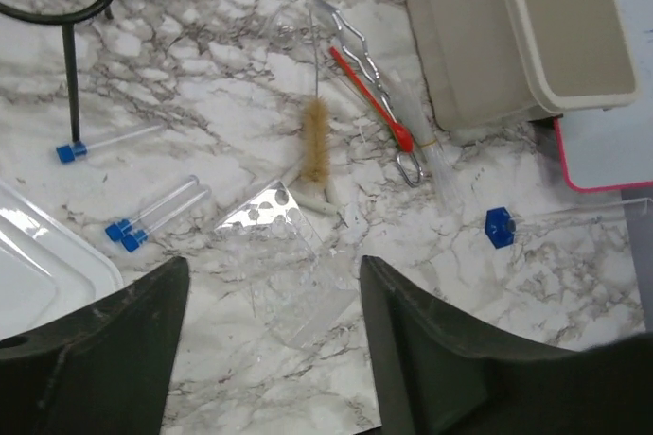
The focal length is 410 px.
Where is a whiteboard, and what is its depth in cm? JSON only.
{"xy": [627, 144], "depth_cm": 56.1}
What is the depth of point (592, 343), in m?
0.61
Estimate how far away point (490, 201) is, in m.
0.54
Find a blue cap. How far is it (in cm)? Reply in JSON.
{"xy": [500, 229], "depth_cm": 53.2}
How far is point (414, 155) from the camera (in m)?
0.48
